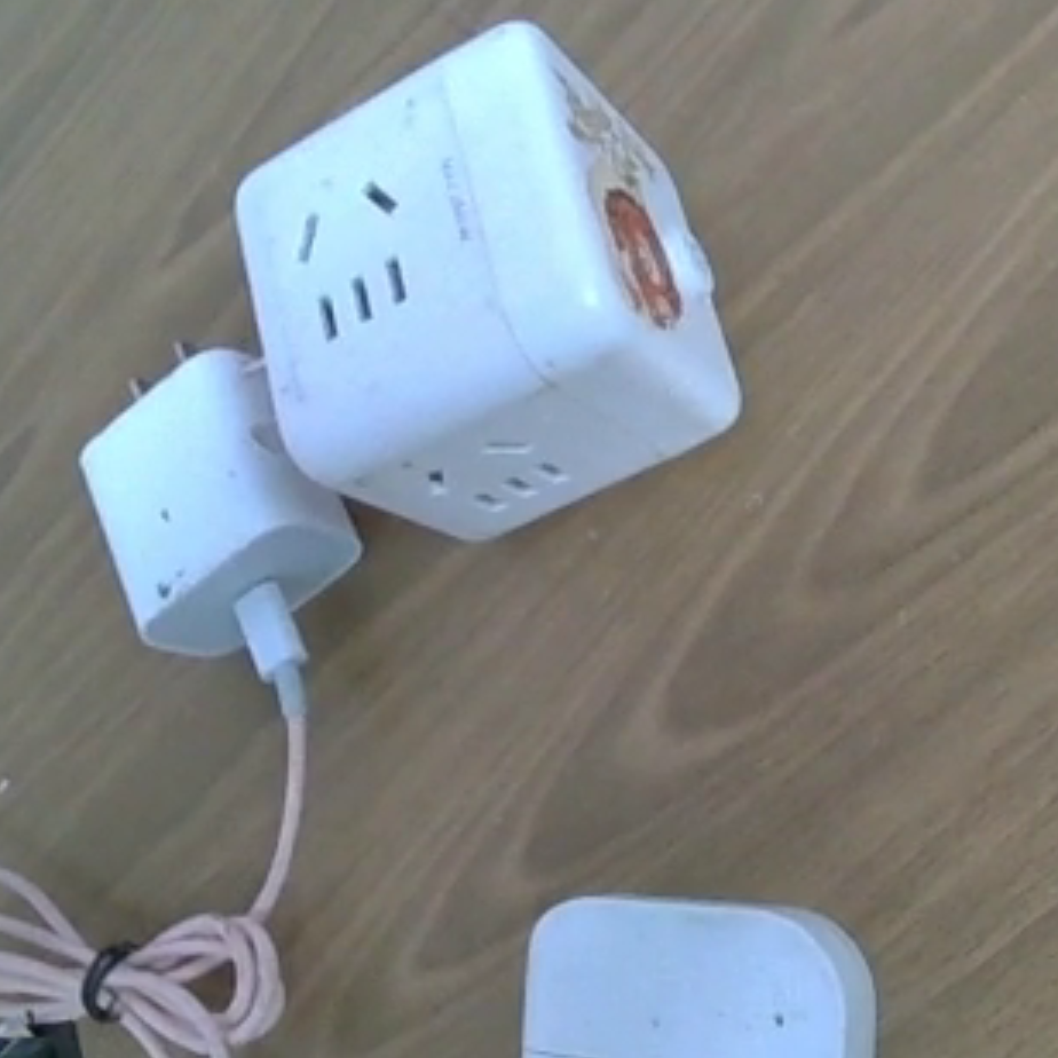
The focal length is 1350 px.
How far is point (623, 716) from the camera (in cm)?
23.6
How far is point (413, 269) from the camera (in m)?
0.196
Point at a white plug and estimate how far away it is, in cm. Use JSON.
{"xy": [479, 276], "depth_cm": 19.1}
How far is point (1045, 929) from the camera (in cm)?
20.2
